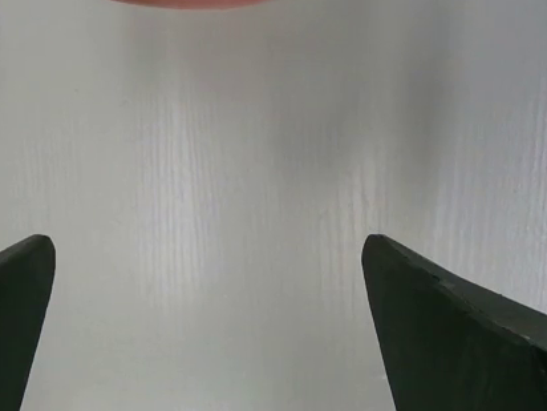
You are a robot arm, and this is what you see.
Q: From where this photo was taken, how far away is point (161,29)? Roughly is fine. Don't use digits.
A: Two hundred fifty-five millimetres.
Q: Give me the depth of point (494,397). Roughly is fine. Don't use digits.
A: Eighty-seven millimetres.
Q: Need depth of point (279,299) from the camera. Roughly is fine. Don't use digits.
A: Two hundred seventy-one millimetres.
